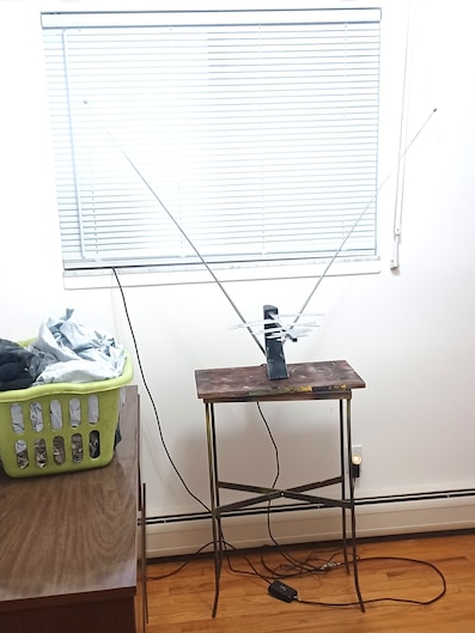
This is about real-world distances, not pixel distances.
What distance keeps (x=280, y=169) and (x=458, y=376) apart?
1068 mm

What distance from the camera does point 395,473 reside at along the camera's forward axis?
2799 mm

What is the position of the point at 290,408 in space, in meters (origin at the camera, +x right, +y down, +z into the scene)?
(0.20, 0.36, 2.71)

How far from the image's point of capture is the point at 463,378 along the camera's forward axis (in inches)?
109

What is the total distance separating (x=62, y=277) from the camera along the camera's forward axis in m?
2.56

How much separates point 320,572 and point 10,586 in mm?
1557

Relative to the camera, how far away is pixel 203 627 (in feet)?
7.35

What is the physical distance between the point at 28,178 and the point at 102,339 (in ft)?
2.53

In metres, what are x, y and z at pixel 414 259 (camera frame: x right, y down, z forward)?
(0.67, -0.22, 2.69)

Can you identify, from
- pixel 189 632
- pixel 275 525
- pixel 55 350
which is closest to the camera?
pixel 55 350

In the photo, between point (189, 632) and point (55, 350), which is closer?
point (55, 350)

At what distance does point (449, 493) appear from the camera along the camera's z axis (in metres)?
2.80

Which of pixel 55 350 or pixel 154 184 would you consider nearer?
pixel 55 350

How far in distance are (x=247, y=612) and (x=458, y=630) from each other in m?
0.69

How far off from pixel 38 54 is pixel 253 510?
180 cm

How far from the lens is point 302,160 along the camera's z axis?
2.63 meters

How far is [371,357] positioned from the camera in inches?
107

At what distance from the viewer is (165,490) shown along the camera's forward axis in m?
2.69

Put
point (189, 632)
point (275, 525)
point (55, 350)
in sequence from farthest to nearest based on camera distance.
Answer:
1. point (275, 525)
2. point (189, 632)
3. point (55, 350)

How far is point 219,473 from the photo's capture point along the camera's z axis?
2718 mm

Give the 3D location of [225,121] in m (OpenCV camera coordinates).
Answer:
(-0.04, -0.69, 2.57)

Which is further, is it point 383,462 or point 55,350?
point 383,462

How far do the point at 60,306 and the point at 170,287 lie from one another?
399 mm
